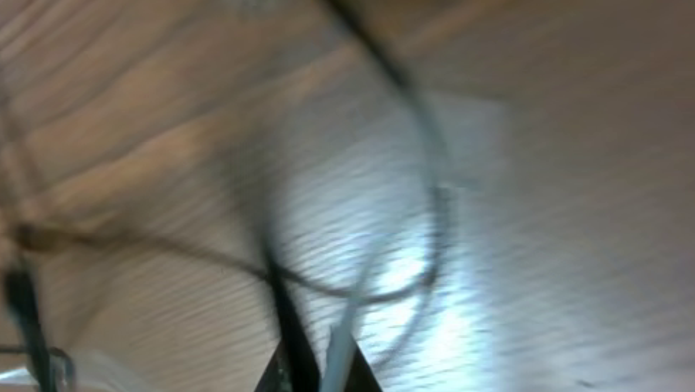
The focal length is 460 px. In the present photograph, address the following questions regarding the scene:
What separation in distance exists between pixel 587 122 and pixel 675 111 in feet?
0.09

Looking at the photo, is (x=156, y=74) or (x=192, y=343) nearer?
(x=156, y=74)

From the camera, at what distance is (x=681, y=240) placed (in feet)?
0.58

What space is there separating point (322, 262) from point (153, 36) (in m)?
0.11

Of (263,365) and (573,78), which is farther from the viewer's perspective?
(263,365)

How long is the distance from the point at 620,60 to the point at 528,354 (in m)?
0.12

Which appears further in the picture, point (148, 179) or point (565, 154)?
point (148, 179)

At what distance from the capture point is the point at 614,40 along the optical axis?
15.5cm

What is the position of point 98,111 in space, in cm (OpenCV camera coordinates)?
(-10.3, -3.5, 18.3)

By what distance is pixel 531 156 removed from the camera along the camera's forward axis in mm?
171

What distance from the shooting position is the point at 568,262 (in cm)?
18.4

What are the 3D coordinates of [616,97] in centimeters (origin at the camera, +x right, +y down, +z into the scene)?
(8.8, -3.2, 16.1)

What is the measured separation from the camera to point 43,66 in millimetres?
178

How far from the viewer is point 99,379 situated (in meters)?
0.24

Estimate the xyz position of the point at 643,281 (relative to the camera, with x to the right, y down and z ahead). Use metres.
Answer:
(0.112, 0.033, 0.183)

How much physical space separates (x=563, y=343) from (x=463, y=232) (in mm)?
66

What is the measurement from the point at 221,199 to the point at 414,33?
3.92 inches

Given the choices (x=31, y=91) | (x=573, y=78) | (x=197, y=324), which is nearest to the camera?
(x=573, y=78)

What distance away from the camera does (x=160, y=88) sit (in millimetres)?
176

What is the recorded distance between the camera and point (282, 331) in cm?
21.3

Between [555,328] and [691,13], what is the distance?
0.394 ft

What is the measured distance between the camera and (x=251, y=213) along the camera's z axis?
0.19 metres

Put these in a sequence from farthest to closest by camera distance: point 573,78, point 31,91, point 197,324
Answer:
point 197,324, point 31,91, point 573,78
